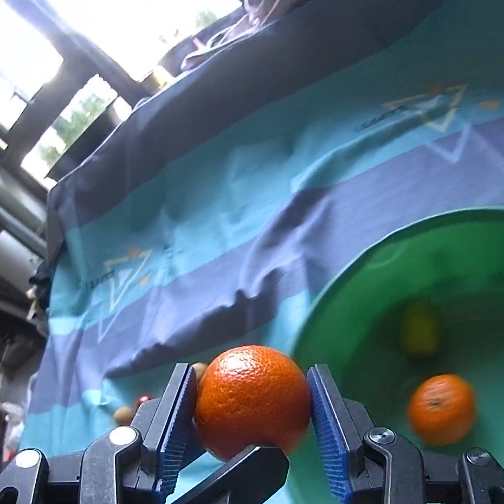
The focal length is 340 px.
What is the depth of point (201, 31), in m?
1.000
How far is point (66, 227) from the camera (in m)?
0.675
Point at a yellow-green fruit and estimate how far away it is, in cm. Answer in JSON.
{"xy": [418, 335], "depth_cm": 20.2}
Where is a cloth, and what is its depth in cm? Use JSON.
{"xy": [454, 75], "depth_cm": 35.4}
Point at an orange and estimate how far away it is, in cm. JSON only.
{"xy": [252, 393], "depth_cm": 10.1}
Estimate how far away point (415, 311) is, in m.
0.213
